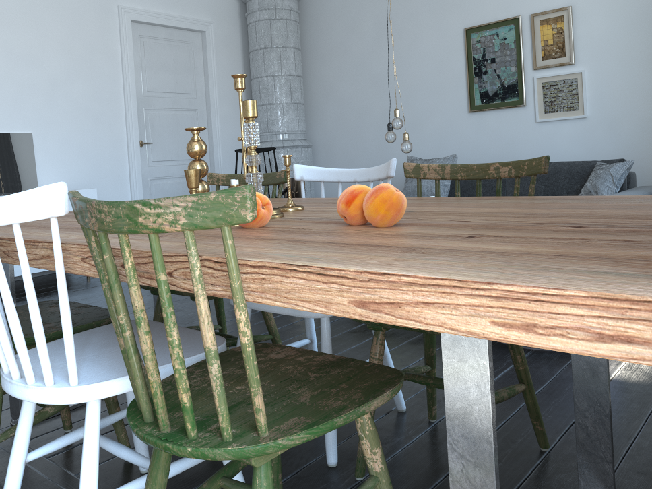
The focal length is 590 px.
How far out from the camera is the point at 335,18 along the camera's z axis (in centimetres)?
648

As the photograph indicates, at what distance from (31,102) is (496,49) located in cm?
419

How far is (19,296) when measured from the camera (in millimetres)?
4397

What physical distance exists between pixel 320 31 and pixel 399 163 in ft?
6.10

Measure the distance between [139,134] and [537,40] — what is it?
3.91 metres

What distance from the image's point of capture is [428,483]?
1.62 m

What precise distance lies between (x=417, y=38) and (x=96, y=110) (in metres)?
3.23

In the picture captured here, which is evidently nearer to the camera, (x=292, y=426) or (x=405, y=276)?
(x=405, y=276)

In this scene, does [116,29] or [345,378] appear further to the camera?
[116,29]

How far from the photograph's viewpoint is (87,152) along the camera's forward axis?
5446 mm

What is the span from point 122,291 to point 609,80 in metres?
4.88

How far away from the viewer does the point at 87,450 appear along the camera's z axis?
4.05ft

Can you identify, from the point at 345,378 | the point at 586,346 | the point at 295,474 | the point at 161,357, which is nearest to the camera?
the point at 586,346

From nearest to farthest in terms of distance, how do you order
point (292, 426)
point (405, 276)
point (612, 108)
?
point (405, 276) < point (292, 426) < point (612, 108)

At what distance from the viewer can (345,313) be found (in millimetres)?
751

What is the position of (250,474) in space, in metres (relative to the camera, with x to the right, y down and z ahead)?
(-0.21, 0.63, 1.72)

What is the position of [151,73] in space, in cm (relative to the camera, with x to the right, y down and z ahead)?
(-180, -175, 594)

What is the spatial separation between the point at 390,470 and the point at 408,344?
107cm

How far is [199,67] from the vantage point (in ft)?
21.0

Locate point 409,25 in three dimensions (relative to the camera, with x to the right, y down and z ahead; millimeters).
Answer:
(860, -2255, 5896)

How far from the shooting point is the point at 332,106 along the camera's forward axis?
22.0 ft

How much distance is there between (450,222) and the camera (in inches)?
46.6
